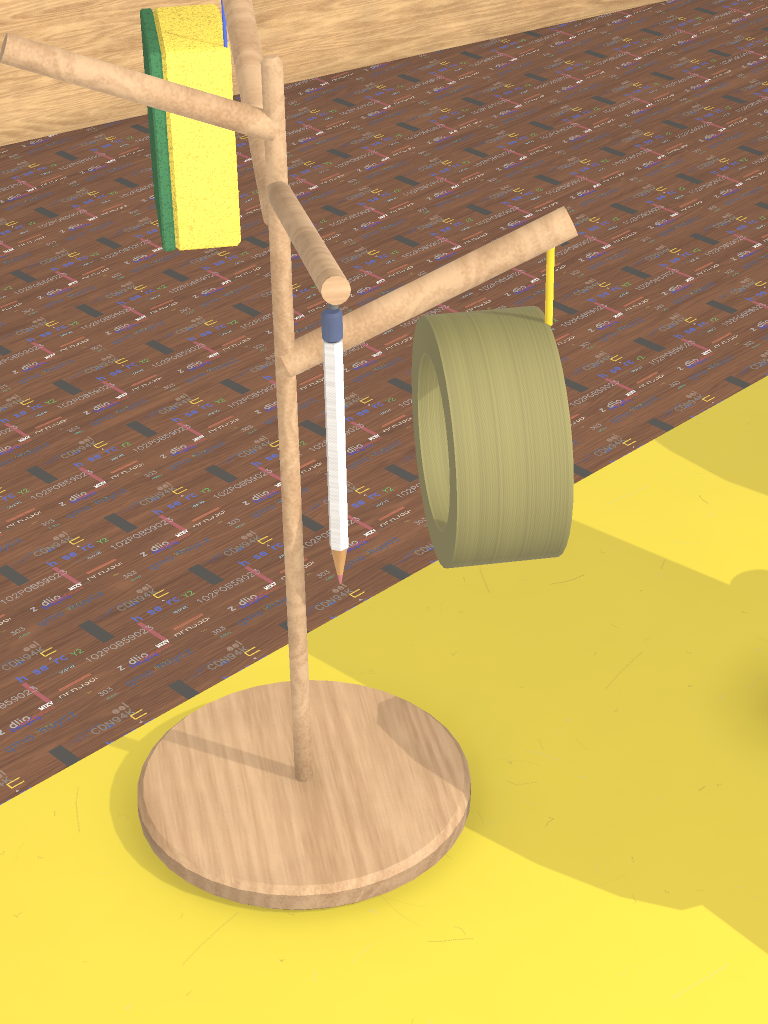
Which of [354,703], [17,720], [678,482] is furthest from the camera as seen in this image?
[17,720]

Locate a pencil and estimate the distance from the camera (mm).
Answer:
(335,435), 726 mm

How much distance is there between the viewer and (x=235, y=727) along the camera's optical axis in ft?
3.349

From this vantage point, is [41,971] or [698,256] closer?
[41,971]

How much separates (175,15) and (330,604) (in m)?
1.583

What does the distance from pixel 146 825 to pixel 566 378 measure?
211.8cm

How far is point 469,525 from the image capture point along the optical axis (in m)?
0.872

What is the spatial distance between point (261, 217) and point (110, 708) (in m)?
1.307

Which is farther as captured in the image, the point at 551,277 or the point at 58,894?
the point at 58,894

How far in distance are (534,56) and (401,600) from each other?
122.75 inches

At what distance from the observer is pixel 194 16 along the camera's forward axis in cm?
101.8

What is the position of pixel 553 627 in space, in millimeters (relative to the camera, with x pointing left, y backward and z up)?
(-87, -1110, -60)

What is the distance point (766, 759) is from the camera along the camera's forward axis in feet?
3.335

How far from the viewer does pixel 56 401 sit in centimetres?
299.3

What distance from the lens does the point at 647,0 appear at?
433.2cm

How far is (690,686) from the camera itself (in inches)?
41.95

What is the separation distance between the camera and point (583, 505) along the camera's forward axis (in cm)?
120.9

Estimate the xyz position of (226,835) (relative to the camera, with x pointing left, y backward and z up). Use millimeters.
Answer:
(70, -955, -144)
